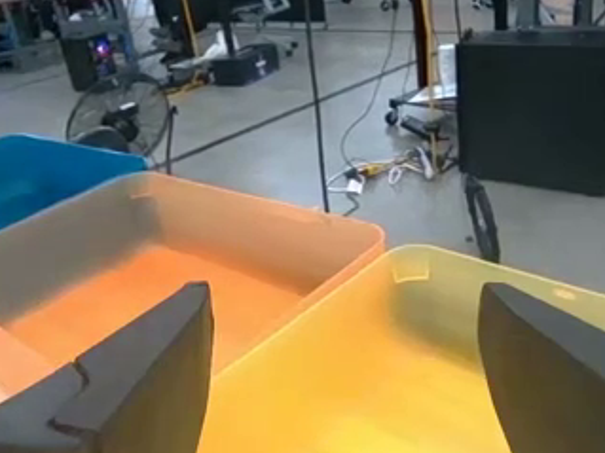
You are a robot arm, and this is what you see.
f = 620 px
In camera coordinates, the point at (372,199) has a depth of 2.6 m.
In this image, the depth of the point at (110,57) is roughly 5.3 m.
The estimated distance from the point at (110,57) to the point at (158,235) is 5.3 m.
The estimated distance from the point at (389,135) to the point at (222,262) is 2.9 m.
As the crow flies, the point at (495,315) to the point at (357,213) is 2.4 m.
